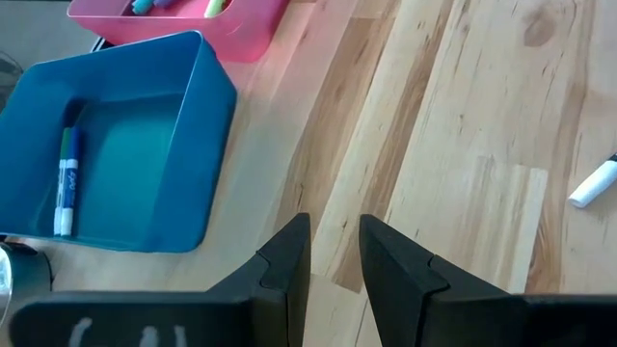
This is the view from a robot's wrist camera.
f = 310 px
Operator: How much distance separates the camera from the point at <61, 14>?
Options: 514.0 centimeters | 245.5 centimeters | 117.3 centimeters
Robot: 245.5 centimeters
Operator: How far is the point at <53, 326> from me, looking through this camera?
Options: 3.5 centimeters | 2.3 centimeters
Robot: 3.5 centimeters
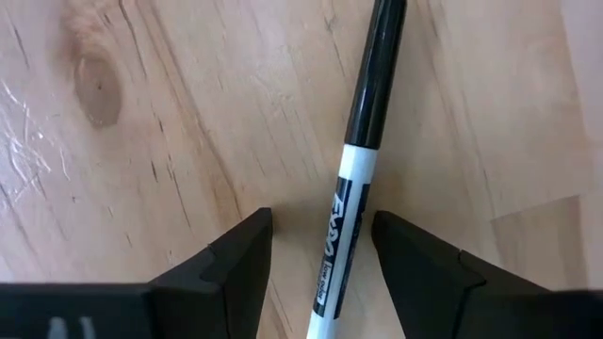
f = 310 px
Operator: How much distance separates the camera from the point at <421, 223>?
Options: 50.5 centimeters | 10.0 centimeters | 17.2 centimeters | 29.5 centimeters
Robot: 10.0 centimeters
Operator: How far is the point at <581, 266> from me, looking through this camera?
Options: 16.5 centimeters | 10.3 centimeters
Robot: 10.3 centimeters
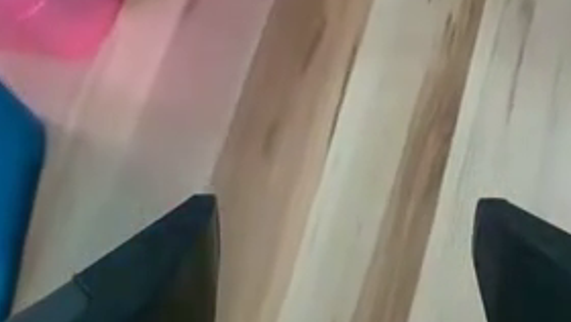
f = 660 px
Operator: How much distance separates the camera from the point at <351, 312>?
Options: 22.8 centimeters | 10.4 centimeters
Robot: 22.8 centimeters
Operator: How far is the point at <435, 76> from me, looking through this camera?
Options: 38.2 centimeters | 24.8 centimeters
Robot: 24.8 centimeters
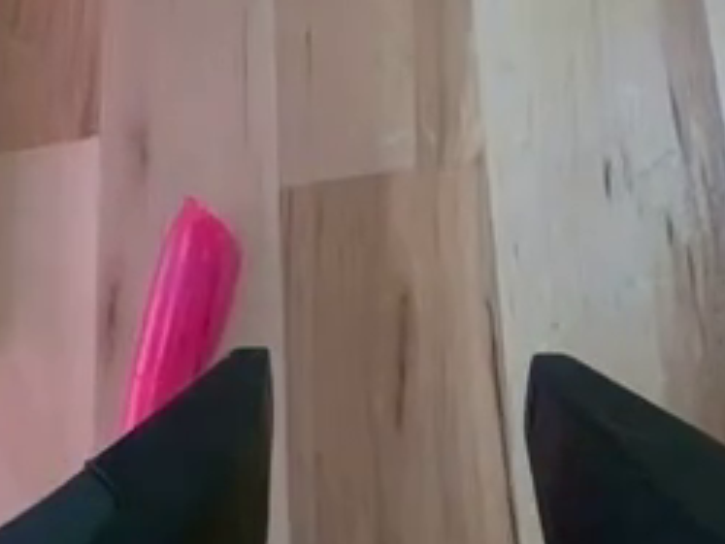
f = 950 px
Operator: How much distance separates the camera from the point at <82, 152>?
Options: 59.7 centimeters | 35.7 centimeters | 21.4 centimeters | 99.6 centimeters
Robot: 21.4 centimeters
Operator: How far is the point at <723, 164> from me, looking through this camera?
Options: 80.4 centimeters | 37.1 centimeters | 173.9 centimeters | 17.2 centimeters
Robot: 17.2 centimeters
